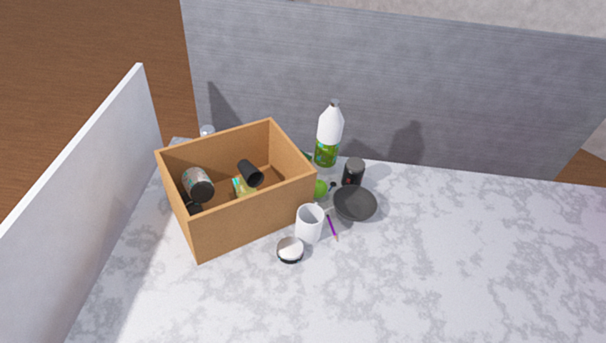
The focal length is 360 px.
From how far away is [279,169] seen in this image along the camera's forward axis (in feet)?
4.324

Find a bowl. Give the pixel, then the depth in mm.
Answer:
[354,203], 1291 mm

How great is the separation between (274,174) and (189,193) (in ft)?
1.141

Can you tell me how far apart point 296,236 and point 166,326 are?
0.447 metres

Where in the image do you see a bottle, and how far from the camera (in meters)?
(328, 138), 1.254 meters

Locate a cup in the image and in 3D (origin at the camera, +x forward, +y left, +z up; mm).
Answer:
(248, 170), at (1184, 181, 4)

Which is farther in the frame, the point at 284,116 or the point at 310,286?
the point at 284,116

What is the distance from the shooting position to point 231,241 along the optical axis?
1079mm

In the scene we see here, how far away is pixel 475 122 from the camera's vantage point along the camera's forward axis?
167.7 cm

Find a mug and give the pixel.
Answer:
[309,217]

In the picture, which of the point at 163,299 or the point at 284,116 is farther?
the point at 284,116

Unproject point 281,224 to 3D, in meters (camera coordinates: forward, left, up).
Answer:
(1.171, 0.069, -0.172)

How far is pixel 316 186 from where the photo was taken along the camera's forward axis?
1.259 m

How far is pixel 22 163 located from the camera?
2233 mm

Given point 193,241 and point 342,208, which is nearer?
point 193,241

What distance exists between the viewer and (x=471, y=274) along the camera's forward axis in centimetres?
113.1

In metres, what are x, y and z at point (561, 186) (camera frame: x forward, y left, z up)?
(1.454, -1.048, -0.059)

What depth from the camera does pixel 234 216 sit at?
1009 millimetres

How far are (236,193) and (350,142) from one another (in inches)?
31.36

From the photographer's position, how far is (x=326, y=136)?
4.102ft

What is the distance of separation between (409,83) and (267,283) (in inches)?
41.09
